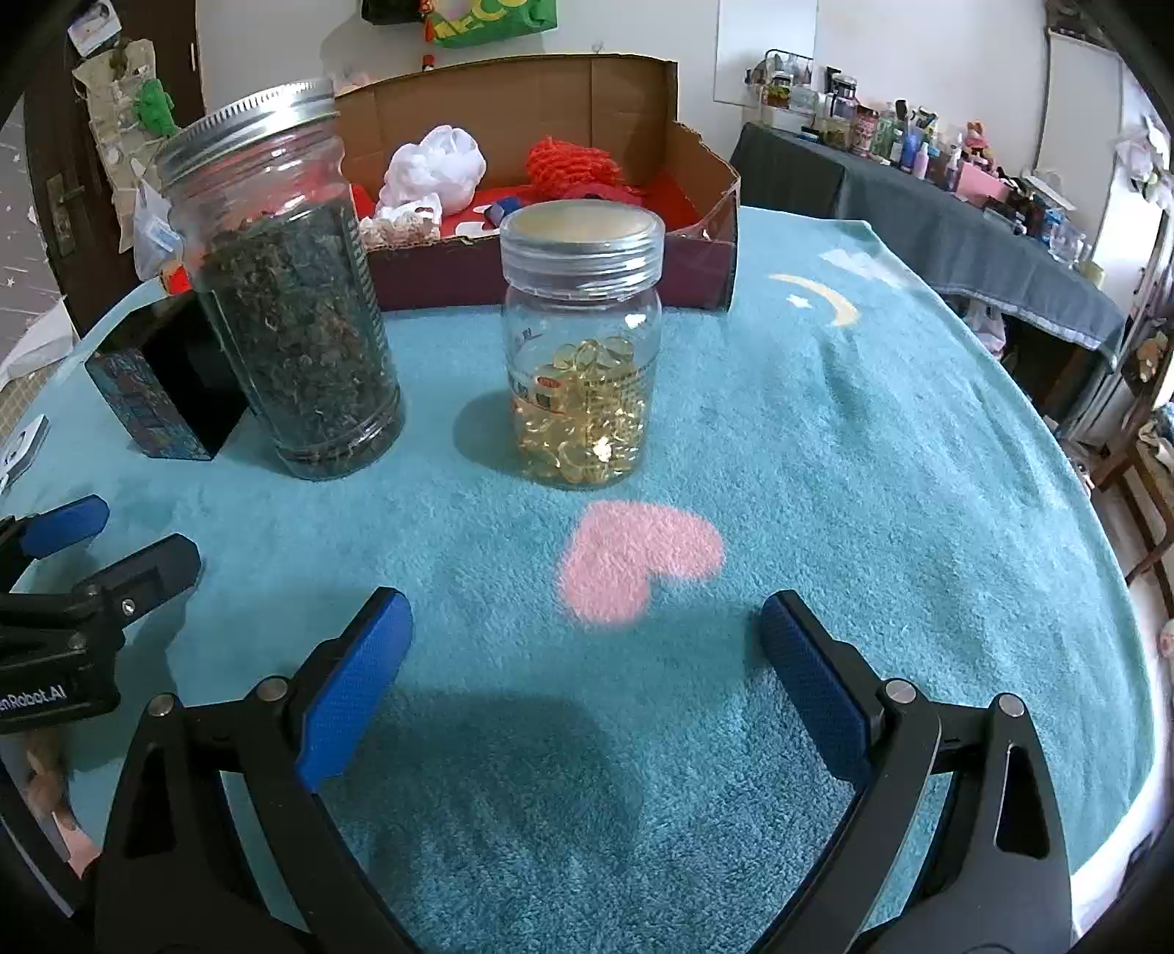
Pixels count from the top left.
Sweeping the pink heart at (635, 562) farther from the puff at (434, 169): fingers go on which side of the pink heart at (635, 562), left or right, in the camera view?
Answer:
Left.
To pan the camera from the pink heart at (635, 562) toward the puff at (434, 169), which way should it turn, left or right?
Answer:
Left.
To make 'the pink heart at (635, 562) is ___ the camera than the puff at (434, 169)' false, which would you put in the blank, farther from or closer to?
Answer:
Farther from.
